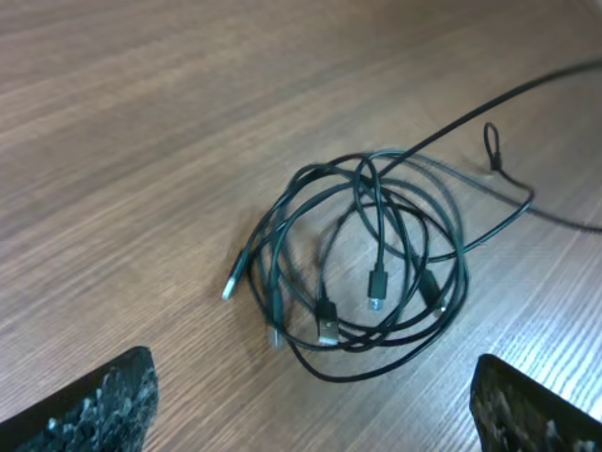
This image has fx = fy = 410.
| point 429,305 distance to camera (inches) | 12.5 |
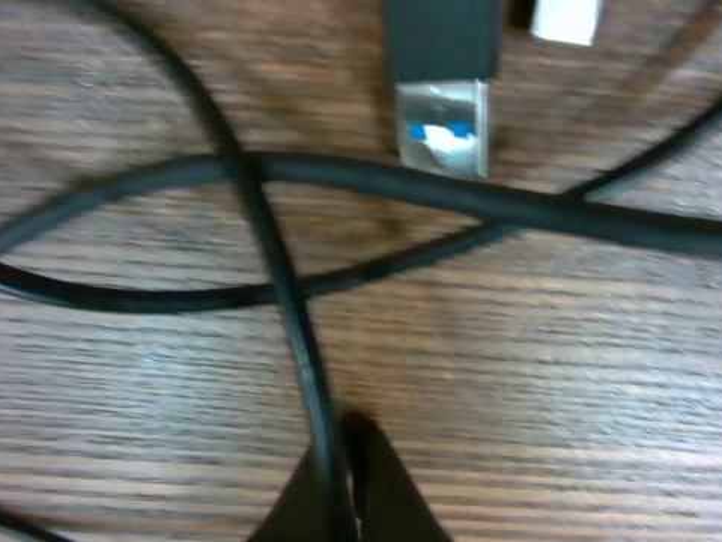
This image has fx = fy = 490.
| point 227,57 distance to camera (inches) | 2.8 |
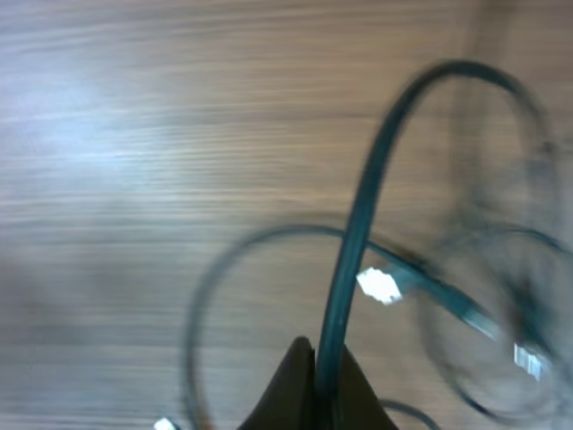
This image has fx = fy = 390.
| point 424,372 distance to camera (inches) | 8.8 |
